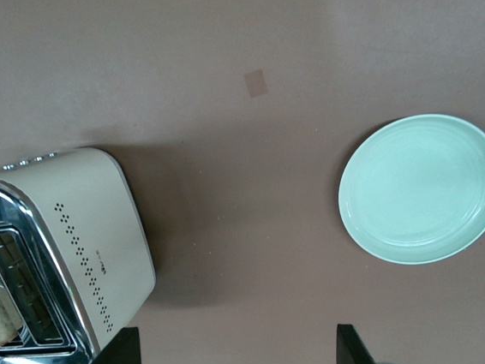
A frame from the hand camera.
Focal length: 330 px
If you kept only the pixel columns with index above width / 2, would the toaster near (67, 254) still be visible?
no
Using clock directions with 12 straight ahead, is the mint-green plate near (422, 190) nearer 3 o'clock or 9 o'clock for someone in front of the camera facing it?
9 o'clock
